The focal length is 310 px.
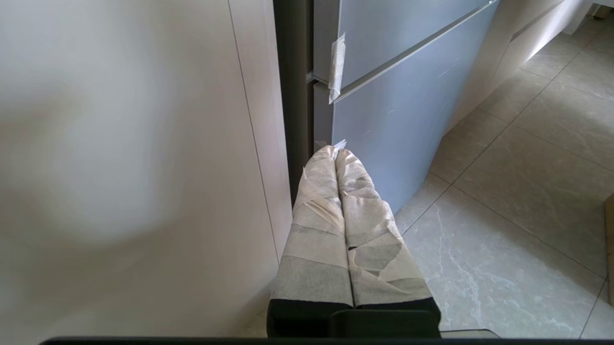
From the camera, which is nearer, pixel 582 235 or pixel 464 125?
pixel 582 235

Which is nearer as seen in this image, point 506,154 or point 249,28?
point 249,28

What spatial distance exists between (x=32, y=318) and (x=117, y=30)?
39.5 centimetres

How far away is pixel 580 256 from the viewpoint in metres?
1.196

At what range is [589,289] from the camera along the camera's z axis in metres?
1.112

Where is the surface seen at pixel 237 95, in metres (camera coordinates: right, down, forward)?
(-0.100, -0.115, 0.451)

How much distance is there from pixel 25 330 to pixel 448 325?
107.1 centimetres

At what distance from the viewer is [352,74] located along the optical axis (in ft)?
1.625

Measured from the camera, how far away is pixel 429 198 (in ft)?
4.514

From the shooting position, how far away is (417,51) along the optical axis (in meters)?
0.600

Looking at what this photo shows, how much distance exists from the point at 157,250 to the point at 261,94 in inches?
12.10

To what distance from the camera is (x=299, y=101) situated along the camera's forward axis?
1.806 ft

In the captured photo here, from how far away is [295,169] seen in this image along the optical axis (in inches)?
27.27

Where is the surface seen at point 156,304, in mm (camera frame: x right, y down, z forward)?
(-289, 249, 600)

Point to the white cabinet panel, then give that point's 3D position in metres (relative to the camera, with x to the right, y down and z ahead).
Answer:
[144,167], at (-0.211, -0.010, 0.408)

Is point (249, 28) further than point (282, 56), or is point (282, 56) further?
point (282, 56)

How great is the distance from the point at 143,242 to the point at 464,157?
148.5 centimetres

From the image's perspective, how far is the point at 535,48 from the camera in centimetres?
194.0
